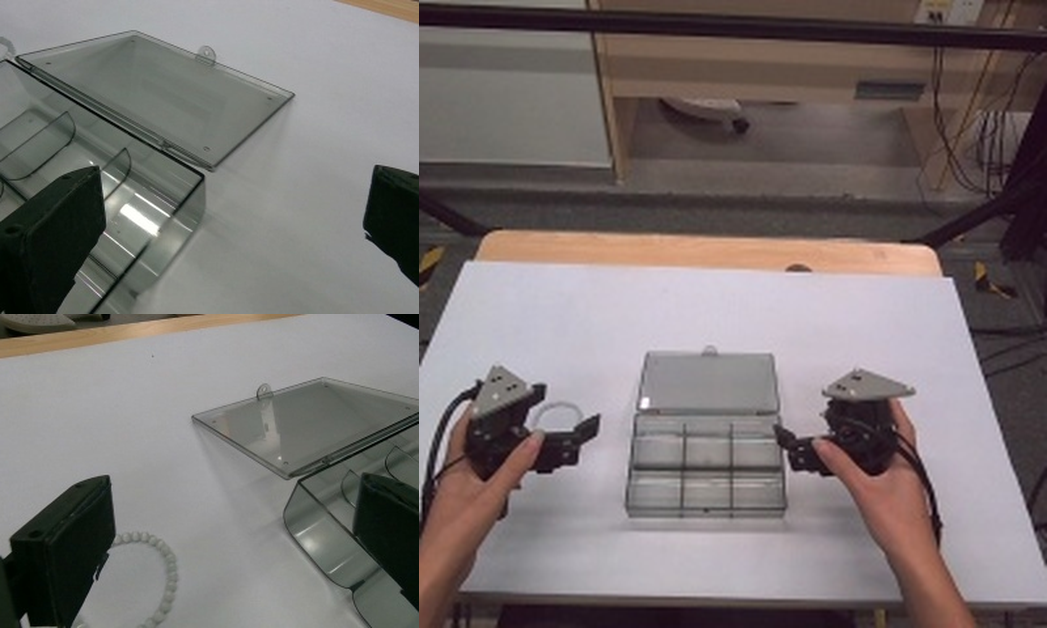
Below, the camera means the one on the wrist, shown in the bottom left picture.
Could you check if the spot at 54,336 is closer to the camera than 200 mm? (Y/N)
N
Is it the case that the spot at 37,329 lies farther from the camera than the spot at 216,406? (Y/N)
Y
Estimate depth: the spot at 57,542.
60 mm
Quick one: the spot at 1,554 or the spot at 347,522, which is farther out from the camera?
the spot at 347,522
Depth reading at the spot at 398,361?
404 mm
